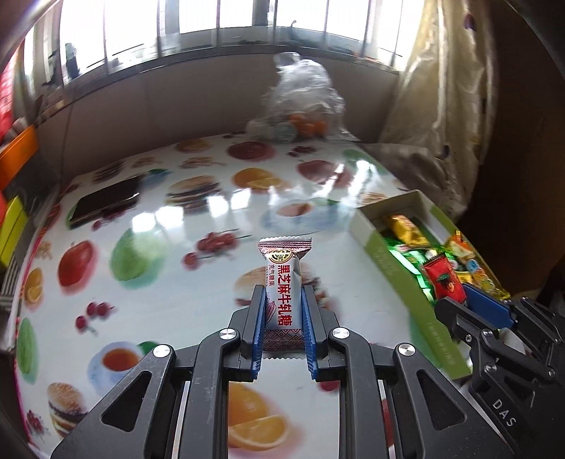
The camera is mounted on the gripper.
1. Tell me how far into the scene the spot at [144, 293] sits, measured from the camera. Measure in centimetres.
Approximately 20.0 centimetres
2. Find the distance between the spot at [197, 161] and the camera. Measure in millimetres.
Approximately 379 millimetres
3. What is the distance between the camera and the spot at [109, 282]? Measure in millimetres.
Approximately 201 millimetres
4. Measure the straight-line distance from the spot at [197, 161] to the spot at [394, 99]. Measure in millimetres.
Approximately 642 millimetres
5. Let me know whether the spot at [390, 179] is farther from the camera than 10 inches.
Yes
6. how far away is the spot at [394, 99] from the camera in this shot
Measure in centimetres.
Approximately 54.1 centimetres
